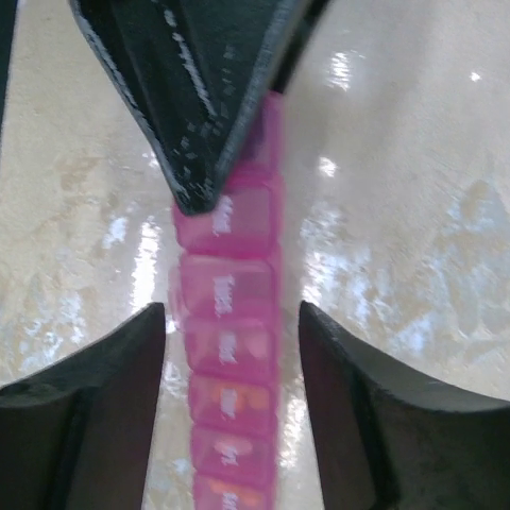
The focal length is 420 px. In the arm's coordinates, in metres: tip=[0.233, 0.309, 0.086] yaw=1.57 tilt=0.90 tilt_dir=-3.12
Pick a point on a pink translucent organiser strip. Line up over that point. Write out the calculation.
Pink translucent organiser strip: pixel (225, 278)
Going straight down, the gripper lands at: (233, 308)
Gap right in the picture: about -0.003 m
Gap up in the picture: about 0.011 m
Picture right, in the arm's axes = (cos(yaw), sin(yaw)) = (cos(1.57), sin(1.57)) = (0.001, 1.000)
Picture up, in the arm's axes = (-sin(yaw), cos(yaw)) = (-1.000, 0.001)
Move = gap right * picture right + gap up * picture up = -0.003 * (0.001, 1.000) + 0.011 * (-1.000, 0.001) = (-0.011, -0.003) m
Goal = tip + move = (0.233, 0.309) + (-0.011, -0.003) = (0.222, 0.306) m
Distance to move = sqrt((-0.011)^2 + (-0.003)^2) = 0.011 m
Already lined up (within 0.02 m)? 0.011 < 0.02, so yes
